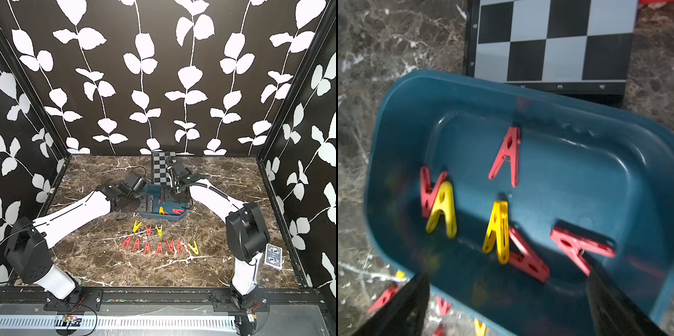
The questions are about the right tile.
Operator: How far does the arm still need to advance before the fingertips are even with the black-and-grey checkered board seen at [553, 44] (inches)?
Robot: Close to 4.8 in.
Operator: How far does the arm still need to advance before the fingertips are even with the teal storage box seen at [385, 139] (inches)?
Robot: Close to 4.3 in.
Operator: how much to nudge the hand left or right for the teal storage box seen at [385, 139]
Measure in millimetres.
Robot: Roughly 114 mm to the left.
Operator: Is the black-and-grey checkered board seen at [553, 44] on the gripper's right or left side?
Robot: Easy: right.
